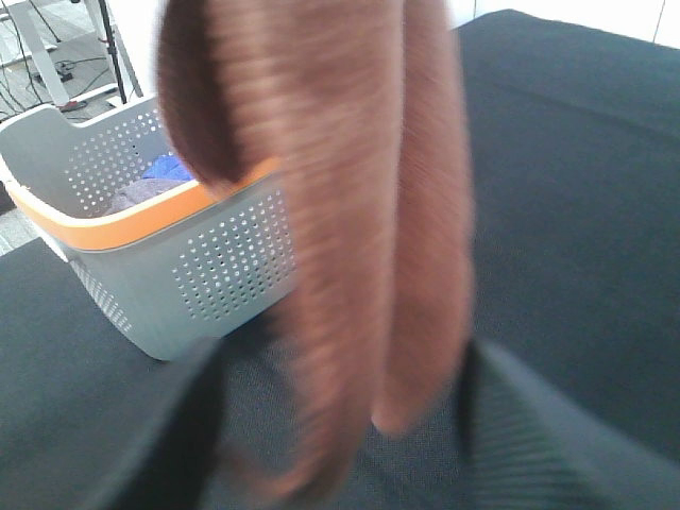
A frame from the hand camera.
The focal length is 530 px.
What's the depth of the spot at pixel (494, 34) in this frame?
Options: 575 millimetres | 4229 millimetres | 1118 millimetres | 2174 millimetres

1118 millimetres

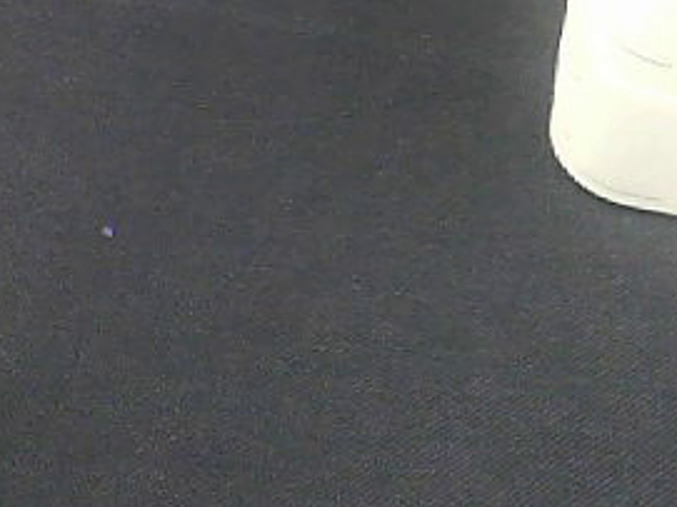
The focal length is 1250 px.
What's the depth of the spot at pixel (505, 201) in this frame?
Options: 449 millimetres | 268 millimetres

449 millimetres

